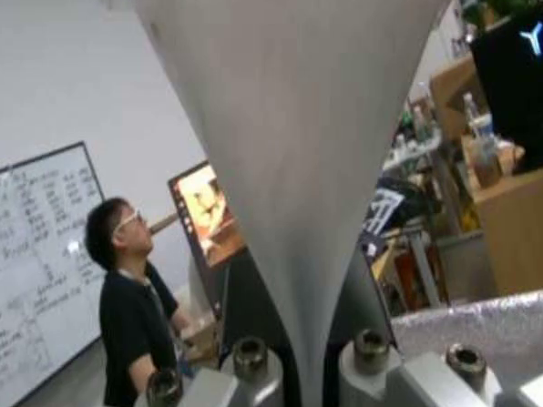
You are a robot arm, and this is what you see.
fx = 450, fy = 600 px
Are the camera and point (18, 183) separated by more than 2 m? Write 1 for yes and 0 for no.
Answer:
1
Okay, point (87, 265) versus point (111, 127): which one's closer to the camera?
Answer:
point (87, 265)
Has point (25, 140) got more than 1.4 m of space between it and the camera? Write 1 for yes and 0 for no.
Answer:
1
